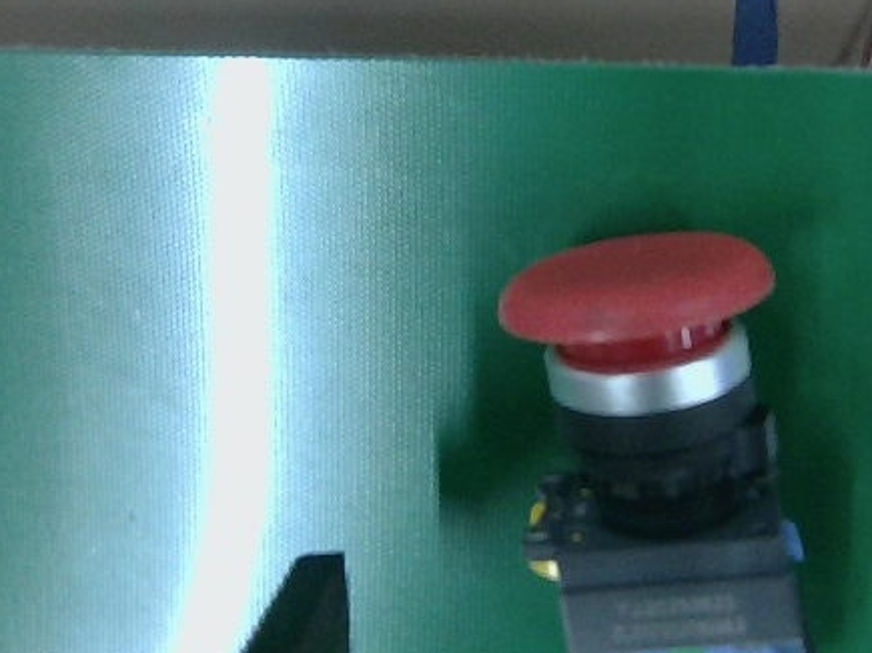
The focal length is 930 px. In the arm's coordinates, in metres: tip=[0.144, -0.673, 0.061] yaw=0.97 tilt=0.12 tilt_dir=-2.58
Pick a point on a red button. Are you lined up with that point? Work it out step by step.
Red button: pixel (644, 303)
Going straight down, the gripper lands at: (625, 569)
Gap right in the image ≈ 0.005 m
Gap up in the image ≈ 0.049 m
Image right, in the arm's axes = (cos(yaw), sin(yaw)) = (cos(0.97), sin(0.97)) = (0.565, 0.825)
Image up, in the arm's axes = (-sin(yaw), cos(yaw)) = (-0.825, 0.565)
Move = gap right × image right + gap up × image up = 0.005 × (0.565, 0.825) + 0.049 × (-0.825, 0.565) = (-0.038, 0.032) m
Target = tip + move = (0.144, -0.673) + (-0.038, 0.032) = (0.106, -0.641) m
Length of the move = √((-0.038)² + 0.032²) = 0.050 m
Lined up (within 0.02 m)? 0.050 ≥ 0.02, so no
